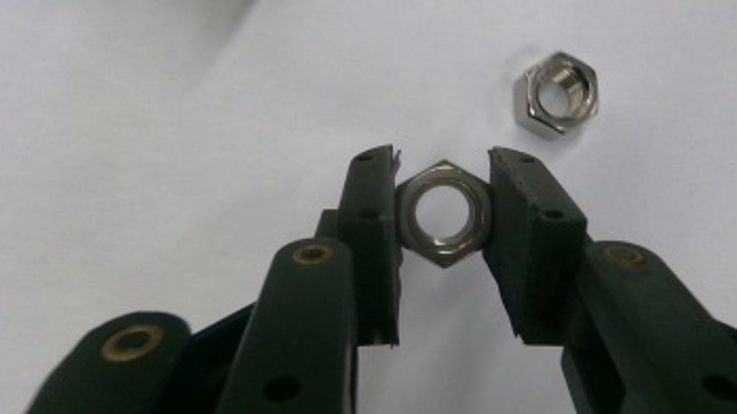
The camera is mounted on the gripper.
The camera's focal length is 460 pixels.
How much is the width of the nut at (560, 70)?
~24 mm
